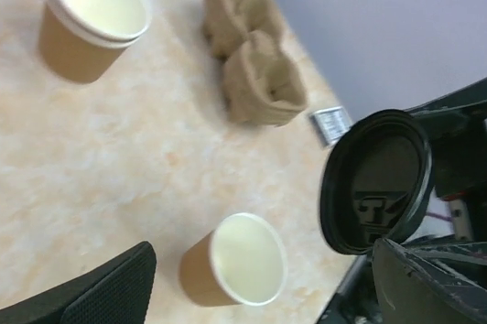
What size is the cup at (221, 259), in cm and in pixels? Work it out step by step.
Physical size ≈ 10.3 cm
Opposite edges: (182, 259), (286, 259)
Size in pixels = 286 − 182 = 104 px
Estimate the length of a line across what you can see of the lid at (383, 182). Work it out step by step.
Physical size ≈ 6.2 cm
Opposite edges: (321, 182), (431, 182)
Size in pixels = 431 − 321 = 110 px
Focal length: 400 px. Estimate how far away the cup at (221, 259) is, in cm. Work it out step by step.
Distance = focal length × physical size / size in pixels = 400 × 10.3 / 104 = 39.6 cm
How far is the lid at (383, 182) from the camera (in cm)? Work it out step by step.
Distance = focal length × physical size / size in pixels = 400 × 6.2 / 110 = 22.5 cm
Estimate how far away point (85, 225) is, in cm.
37.3
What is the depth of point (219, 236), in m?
0.39
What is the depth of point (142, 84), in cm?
47.8
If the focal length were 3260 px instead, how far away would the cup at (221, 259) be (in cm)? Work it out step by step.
Distance = focal length × physical size / size in pixels = 3260 × 10.3 / 104 = 322.9 cm
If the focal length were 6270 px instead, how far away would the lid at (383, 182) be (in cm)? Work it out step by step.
Distance = focal length × physical size / size in pixels = 6270 × 6.2 / 110 = 353.4 cm
